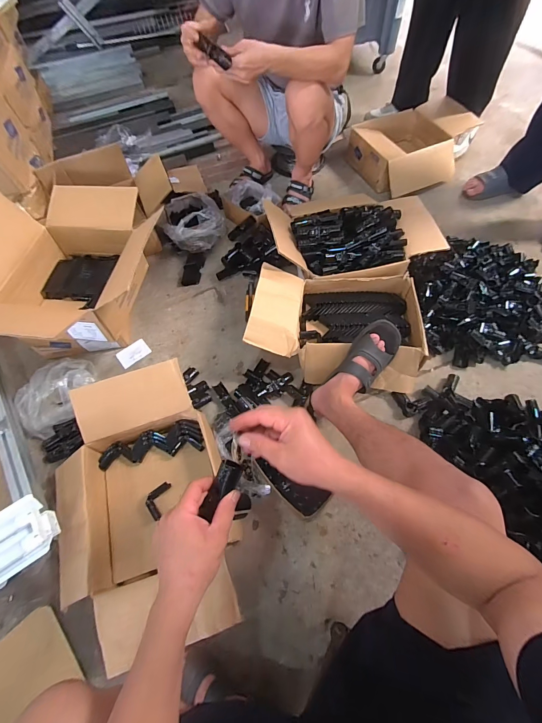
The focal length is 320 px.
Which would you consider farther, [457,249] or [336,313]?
[457,249]

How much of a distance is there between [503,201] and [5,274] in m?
1.73

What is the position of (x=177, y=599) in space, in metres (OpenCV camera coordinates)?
(-0.105, 0.266, 0.361)

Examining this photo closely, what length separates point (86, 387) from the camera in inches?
30.30

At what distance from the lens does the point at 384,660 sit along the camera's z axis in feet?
1.53

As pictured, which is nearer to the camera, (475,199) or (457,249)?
(457,249)

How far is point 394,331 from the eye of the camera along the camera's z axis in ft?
2.65

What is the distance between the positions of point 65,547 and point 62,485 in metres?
0.14

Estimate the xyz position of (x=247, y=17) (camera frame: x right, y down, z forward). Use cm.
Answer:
(-7.3, -106.9, 100.2)

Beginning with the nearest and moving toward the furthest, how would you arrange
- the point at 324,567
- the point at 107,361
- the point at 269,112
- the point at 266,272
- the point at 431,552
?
the point at 431,552
the point at 324,567
the point at 266,272
the point at 107,361
the point at 269,112

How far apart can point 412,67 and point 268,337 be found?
1482 millimetres

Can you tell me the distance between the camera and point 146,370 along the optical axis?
80.1cm

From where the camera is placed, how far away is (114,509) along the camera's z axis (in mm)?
802

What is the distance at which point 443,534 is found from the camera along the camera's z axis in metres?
0.37

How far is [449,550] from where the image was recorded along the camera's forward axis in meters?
0.37

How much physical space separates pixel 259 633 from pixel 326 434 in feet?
1.56

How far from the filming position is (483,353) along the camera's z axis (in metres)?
0.93

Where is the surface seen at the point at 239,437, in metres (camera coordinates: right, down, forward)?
(-0.042, 0.102, 0.429)

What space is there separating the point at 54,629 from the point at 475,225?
69.83 inches

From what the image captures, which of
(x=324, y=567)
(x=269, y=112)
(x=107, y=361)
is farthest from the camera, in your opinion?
(x=269, y=112)

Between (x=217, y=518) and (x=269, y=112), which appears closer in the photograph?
(x=217, y=518)

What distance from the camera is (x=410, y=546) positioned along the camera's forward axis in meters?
0.39

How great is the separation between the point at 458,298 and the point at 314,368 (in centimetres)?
49.0
